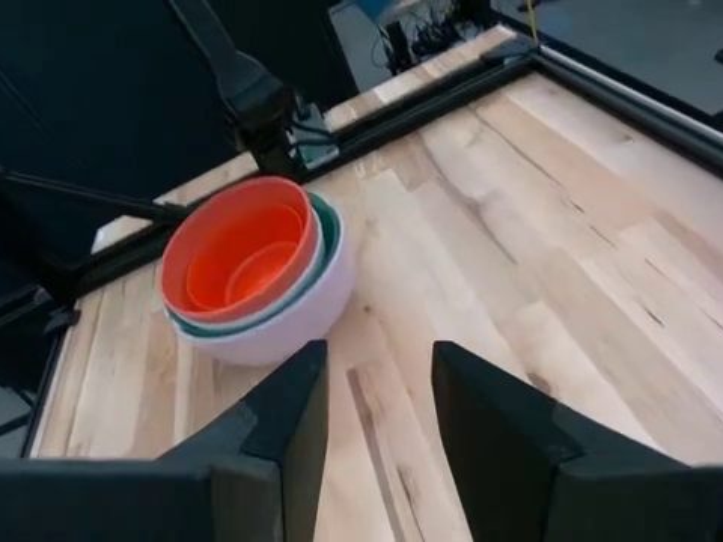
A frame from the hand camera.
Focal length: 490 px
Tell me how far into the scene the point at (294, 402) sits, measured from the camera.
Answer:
0.072 m
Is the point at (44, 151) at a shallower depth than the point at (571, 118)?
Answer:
no
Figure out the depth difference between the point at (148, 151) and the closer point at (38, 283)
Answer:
0.748 m
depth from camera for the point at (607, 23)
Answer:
2.712 m
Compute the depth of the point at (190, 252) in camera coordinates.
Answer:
0.446 m
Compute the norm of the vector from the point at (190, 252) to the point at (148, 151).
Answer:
1.130 m
